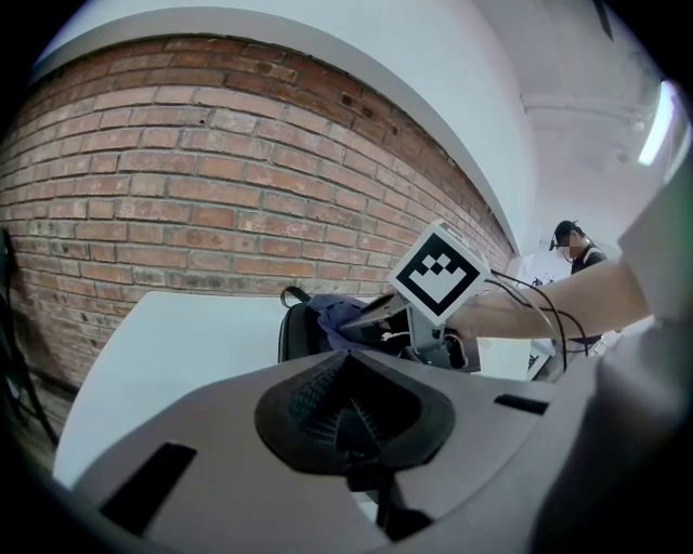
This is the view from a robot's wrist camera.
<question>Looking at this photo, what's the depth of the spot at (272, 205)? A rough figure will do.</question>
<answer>0.38 meters</answer>
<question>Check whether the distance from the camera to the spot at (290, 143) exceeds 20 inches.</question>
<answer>no</answer>
